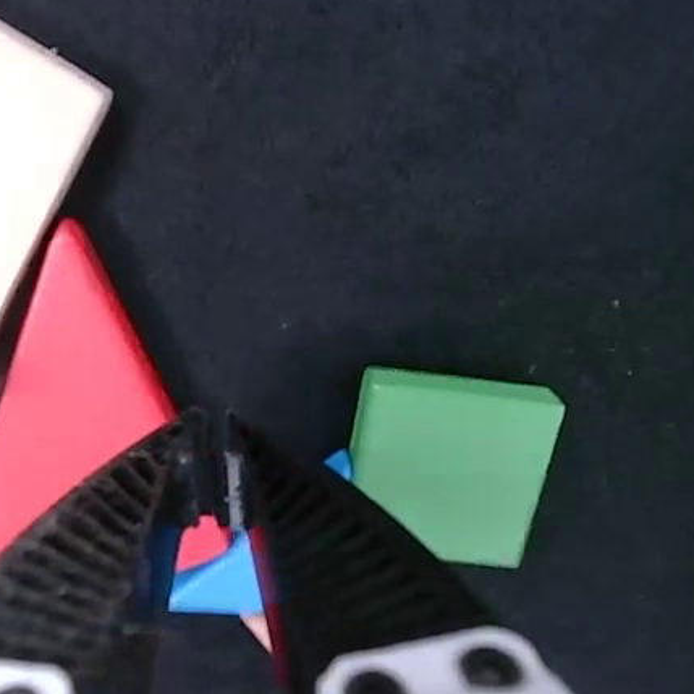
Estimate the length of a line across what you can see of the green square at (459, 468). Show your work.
True span: about 3.7 cm
Endpoints: (349, 453), (543, 481)
Span in the image = sqrt((543 - 349)^2 + (481 - 453)^2) = 196 px
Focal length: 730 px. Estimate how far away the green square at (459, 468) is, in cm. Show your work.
Depth = focal length * true span / span in the image = 730 * 3.7 / 196 = 13.8 cm
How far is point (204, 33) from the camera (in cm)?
12.0
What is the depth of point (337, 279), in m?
0.135
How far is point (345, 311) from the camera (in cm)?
13.7
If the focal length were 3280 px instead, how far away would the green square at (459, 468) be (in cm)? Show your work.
Depth = focal length * true span / span in the image = 3280 * 3.7 / 196 = 61.9 cm
